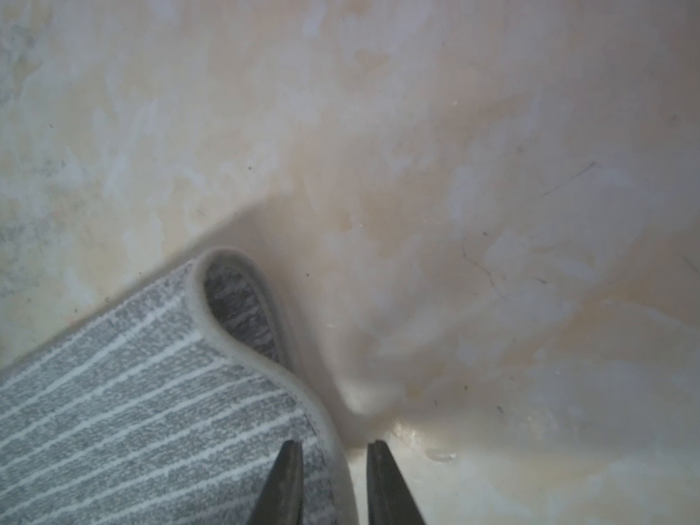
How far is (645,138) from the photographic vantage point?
0.087 metres

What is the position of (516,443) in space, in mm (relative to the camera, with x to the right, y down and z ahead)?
(58, 59, 102)

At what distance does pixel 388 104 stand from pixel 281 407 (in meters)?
0.114

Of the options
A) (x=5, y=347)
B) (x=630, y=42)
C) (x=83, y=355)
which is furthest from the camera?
(x=5, y=347)

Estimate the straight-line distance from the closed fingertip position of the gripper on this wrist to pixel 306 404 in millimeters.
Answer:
24

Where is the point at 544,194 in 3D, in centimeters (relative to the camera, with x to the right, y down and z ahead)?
(6.1, -2.0, 9.4)

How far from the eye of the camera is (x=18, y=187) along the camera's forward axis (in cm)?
16.0

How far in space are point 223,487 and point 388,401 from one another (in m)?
0.082

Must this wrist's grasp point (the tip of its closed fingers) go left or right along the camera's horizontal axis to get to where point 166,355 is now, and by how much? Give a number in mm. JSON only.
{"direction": "left", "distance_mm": 78}

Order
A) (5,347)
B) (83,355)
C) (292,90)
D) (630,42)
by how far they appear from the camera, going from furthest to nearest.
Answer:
(5,347) > (83,355) > (292,90) > (630,42)

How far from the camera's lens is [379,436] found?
0.116 meters

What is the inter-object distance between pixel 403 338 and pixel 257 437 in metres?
0.073

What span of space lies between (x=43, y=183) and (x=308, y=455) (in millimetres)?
187

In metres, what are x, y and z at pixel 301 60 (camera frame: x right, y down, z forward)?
(-0.018, -0.070, 0.111)

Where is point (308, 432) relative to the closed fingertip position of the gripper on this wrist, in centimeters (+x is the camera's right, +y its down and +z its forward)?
(-1.5, 1.0, 2.2)

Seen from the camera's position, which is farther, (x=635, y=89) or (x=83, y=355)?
(x=83, y=355)

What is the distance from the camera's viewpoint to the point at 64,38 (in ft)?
0.463

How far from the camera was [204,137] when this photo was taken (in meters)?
0.125

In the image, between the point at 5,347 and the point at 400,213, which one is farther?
the point at 5,347

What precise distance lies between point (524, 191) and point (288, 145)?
0.279ft

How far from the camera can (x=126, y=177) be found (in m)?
0.138

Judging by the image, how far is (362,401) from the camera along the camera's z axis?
117mm

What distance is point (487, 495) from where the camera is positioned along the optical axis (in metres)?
0.107

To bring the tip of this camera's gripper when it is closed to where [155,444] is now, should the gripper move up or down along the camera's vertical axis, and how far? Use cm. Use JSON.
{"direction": "down", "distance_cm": 2.4}

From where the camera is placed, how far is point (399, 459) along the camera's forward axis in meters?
0.114

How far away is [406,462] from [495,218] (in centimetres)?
9.2

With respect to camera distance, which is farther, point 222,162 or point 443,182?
point 222,162
